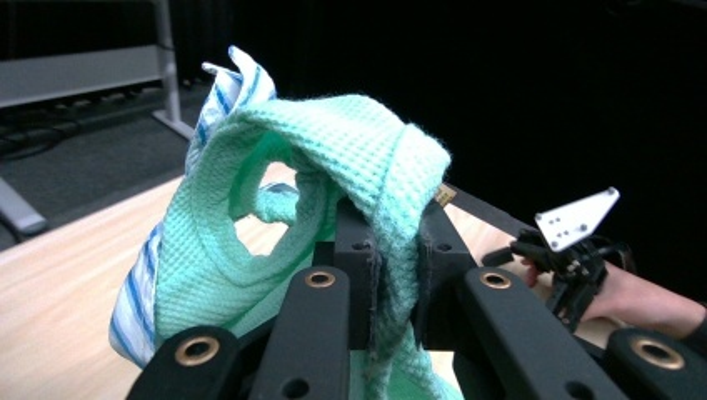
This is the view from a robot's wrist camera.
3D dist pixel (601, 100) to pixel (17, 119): 220.3 centimetres
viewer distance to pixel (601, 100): 85.2 centimetres
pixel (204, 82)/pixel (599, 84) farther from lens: Pixel (204, 82)
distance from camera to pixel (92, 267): 37.5 centimetres
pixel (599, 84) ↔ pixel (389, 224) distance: 98.8 centimetres
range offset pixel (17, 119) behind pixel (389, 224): 150.4 centimetres
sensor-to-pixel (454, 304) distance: 7.7 centimetres
